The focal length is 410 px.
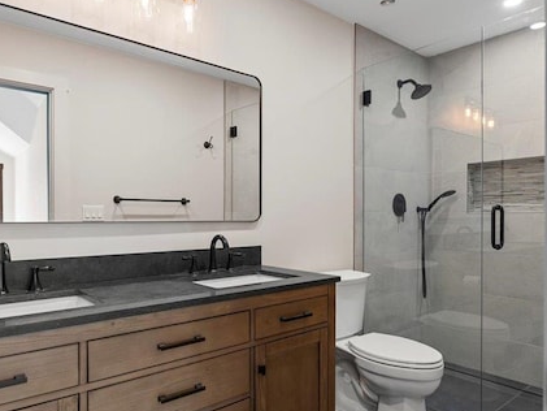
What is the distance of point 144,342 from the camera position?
4.26 ft

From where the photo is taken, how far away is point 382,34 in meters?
3.10

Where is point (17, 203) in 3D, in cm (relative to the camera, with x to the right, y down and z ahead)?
(-99, -1, 157)

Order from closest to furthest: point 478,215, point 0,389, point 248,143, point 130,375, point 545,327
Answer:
point 545,327 < point 0,389 < point 130,375 < point 248,143 < point 478,215

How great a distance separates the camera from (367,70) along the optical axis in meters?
2.99

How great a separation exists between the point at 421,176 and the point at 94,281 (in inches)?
95.2

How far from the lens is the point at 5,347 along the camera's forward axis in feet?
3.44

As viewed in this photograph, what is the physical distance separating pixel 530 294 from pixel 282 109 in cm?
198

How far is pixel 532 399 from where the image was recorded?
2606mm

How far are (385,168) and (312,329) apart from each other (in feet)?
5.28

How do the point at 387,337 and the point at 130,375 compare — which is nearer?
the point at 130,375

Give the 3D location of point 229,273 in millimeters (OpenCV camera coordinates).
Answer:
(-225, 347, 2061)

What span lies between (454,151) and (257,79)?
5.12 feet

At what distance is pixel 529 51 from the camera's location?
2626mm

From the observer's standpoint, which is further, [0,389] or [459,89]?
[459,89]

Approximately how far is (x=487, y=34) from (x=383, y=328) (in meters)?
2.13

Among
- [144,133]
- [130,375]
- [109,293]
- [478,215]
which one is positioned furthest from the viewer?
[478,215]

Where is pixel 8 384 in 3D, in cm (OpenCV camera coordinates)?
(-70, 47, 105)

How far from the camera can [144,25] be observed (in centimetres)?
194

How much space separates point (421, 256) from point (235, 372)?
6.78 feet

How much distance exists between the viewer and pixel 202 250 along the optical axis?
2.10m

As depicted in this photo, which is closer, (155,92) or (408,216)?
(155,92)

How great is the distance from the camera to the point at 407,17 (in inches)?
112
